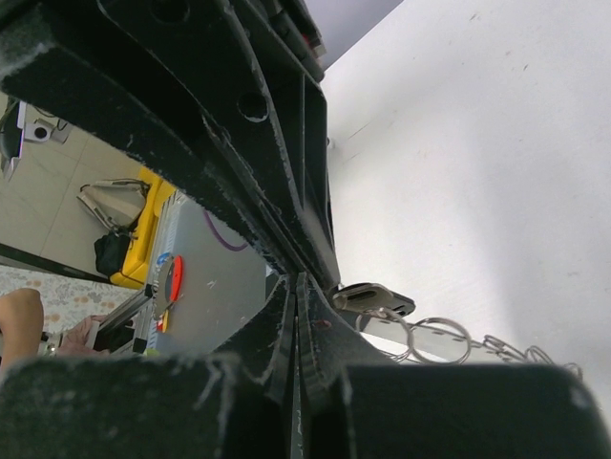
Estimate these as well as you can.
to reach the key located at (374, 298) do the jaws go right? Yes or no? Yes.
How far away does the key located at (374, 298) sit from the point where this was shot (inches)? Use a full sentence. From the lens, the key located at (374, 298) is about 6.5 inches away.
